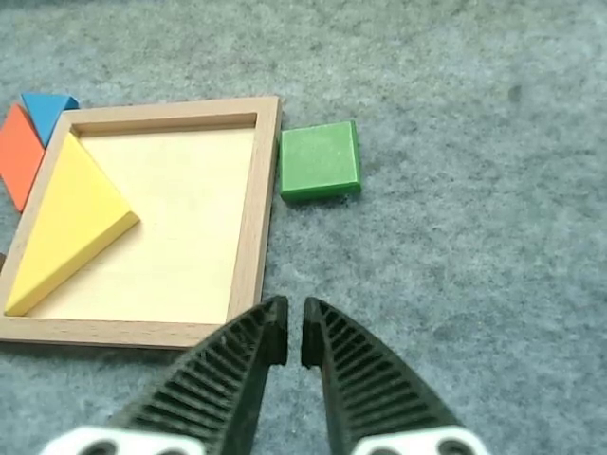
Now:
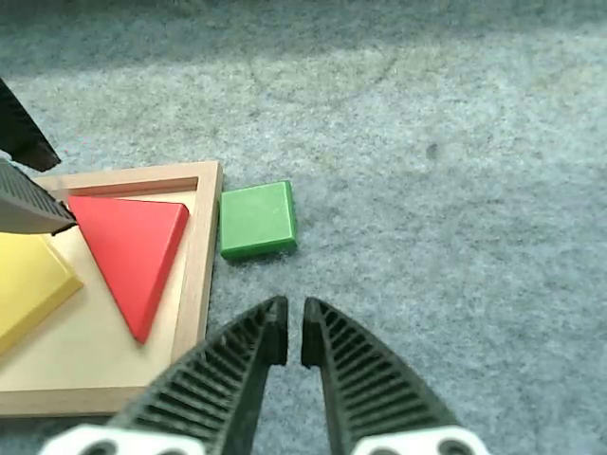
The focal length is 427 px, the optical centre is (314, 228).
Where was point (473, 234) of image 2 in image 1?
[558, 187]
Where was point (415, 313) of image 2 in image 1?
[489, 268]
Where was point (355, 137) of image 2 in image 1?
[427, 76]
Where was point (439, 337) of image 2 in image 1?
[514, 296]
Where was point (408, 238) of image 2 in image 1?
[483, 188]
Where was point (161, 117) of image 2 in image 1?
[217, 48]
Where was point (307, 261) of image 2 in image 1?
[371, 207]
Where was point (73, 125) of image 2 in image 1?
[126, 56]
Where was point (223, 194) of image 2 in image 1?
[283, 133]
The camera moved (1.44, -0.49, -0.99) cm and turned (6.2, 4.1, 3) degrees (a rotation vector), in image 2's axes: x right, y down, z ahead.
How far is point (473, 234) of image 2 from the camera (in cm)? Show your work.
Match in image 1: (558, 187)
Lens distortion: small
With the camera's turn undone = (558, 187) rotated by (-6.2, -4.1, -3) degrees = (517, 223)
Disparity in x = 517 − 473 = 44 px
Pixels from centre = 517 − 314 = 203 px
Depth = (focal length × move right − pixels from centre × move ahead) ÷ disparity = (427 × 1.44 − 203 × (-0.99)) ÷ 44 = (614.88 − (-200.97)) ÷ 44 = 815.85 ÷ 44 = 18.5 cm
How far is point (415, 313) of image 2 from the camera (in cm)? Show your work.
Match in image 1: (489, 268)
Lens distortion: small
With the camera's turn undone = (489, 268) rotated by (-6.2, -4.1, -3) degrees = (460, 305)
Disparity in x = 460 − 415 = 45 px
Pixels from centre = 460 − 314 = 146 px
Depth = (focal length × move right − pixels from centre × move ahead) ÷ disparity = (427 × 1.44 − 146 × (-0.99)) ÷ 45 = (614.88 − (-144.54)) ÷ 45 = 759.42 ÷ 45 = 16.9 cm
